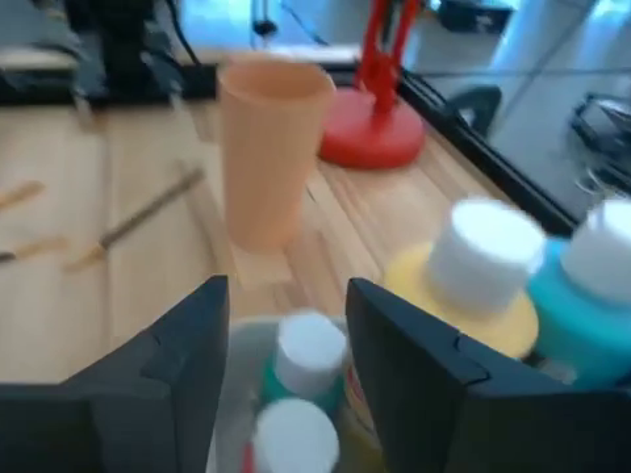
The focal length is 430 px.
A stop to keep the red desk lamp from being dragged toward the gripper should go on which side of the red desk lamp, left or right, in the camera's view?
left
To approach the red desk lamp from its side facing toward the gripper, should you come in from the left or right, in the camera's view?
left
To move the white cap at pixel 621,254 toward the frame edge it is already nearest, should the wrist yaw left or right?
left
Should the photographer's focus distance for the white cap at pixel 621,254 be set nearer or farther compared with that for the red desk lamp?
nearer
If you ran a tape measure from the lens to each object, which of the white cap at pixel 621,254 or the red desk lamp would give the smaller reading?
the white cap
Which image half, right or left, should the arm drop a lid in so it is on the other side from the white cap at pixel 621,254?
left
